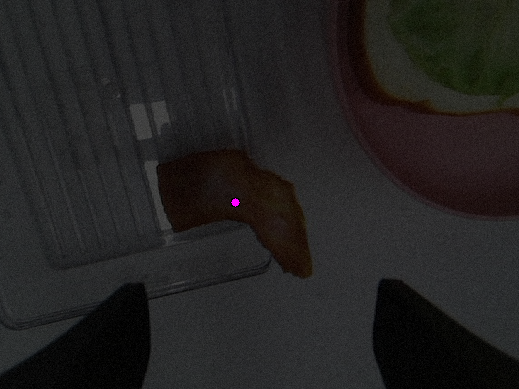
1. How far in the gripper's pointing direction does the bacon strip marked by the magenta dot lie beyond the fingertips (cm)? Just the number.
12.8
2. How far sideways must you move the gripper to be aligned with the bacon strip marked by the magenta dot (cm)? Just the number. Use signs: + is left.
1.1
